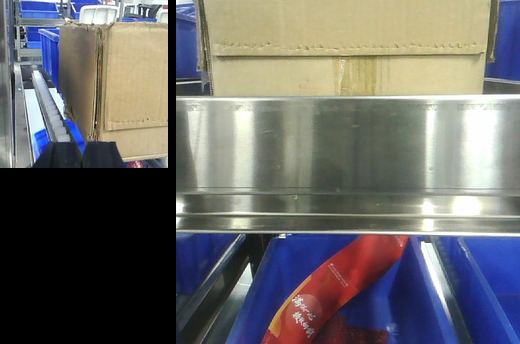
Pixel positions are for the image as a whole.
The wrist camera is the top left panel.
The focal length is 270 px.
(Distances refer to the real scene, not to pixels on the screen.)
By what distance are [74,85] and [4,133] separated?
0.202 metres

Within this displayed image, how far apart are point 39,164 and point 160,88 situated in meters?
0.291

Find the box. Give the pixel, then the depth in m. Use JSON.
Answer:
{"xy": [163, 85], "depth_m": 0.360}

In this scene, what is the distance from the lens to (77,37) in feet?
1.419

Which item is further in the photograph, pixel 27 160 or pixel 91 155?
pixel 27 160

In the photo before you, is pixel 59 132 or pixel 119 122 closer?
pixel 119 122

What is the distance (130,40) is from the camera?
33.2cm

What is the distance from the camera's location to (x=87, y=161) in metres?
0.094

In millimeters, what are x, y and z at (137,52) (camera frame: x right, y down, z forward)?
(67, -40, 339)

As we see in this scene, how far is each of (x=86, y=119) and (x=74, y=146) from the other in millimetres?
279

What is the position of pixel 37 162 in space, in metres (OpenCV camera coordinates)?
(-0.017, 0.028, 0.096)

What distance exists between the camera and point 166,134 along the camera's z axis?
0.382 m

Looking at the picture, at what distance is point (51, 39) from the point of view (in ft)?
2.388

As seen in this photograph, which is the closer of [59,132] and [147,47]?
[147,47]

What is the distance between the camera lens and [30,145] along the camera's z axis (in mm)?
374

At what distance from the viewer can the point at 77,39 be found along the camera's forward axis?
429mm

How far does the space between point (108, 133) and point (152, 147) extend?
7.0 cm

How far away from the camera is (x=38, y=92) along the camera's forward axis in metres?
0.758
